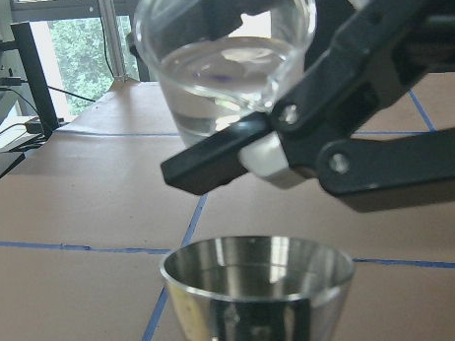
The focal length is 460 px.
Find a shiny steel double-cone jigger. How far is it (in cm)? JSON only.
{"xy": [255, 318], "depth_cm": 16.2}
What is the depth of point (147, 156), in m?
0.892
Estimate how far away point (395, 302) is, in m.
0.498
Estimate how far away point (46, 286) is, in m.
0.572
